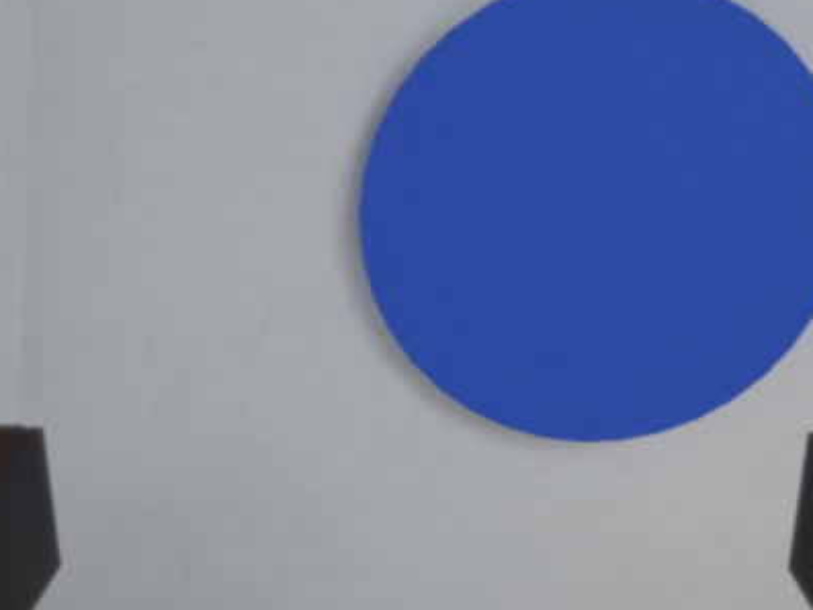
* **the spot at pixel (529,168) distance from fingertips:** 9.0 cm.
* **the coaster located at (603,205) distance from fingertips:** 9.3 cm.
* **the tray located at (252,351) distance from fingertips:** 10.2 cm.
